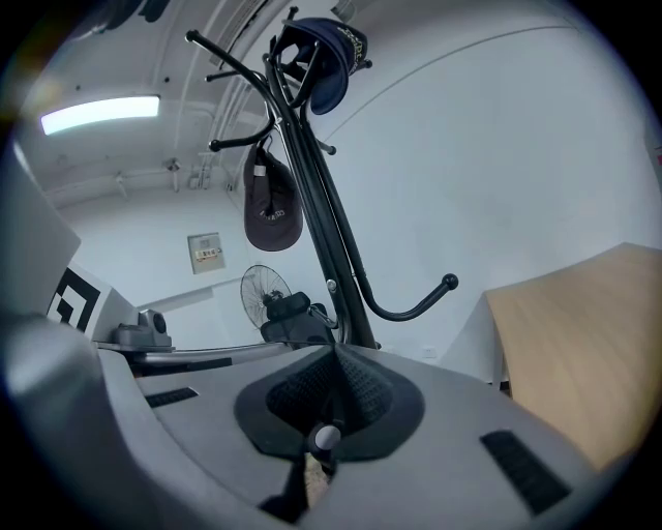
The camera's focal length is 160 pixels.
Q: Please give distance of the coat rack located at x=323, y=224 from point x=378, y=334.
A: 127.4 centimeters or so.
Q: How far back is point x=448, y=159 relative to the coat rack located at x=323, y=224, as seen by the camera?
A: Point x=448, y=159 is farther by 47.8 centimeters.
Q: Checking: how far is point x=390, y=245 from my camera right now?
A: 101.1 centimeters, roughly.
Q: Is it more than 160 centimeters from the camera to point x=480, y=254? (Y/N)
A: N
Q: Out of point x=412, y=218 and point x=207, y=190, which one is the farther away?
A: Point x=207, y=190 lies farther out.
